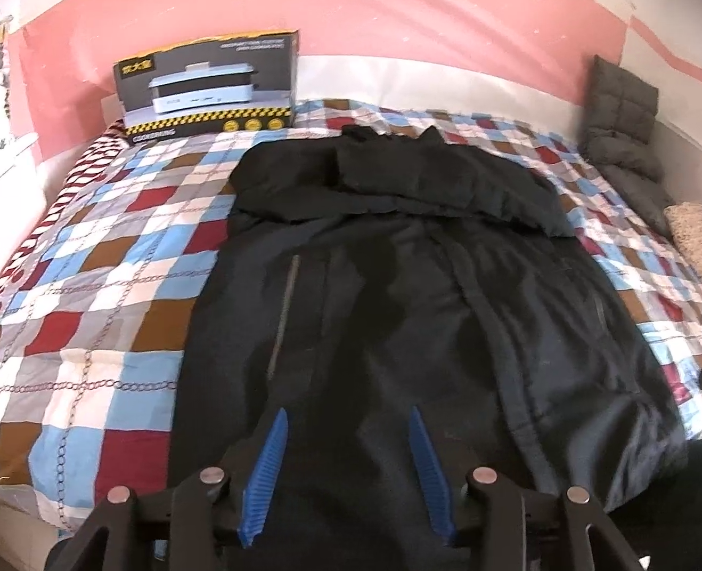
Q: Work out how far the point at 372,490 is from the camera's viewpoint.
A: 160mm.
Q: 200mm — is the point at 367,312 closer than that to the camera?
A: No.
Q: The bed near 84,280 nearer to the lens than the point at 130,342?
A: No.
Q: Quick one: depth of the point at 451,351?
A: 239mm.
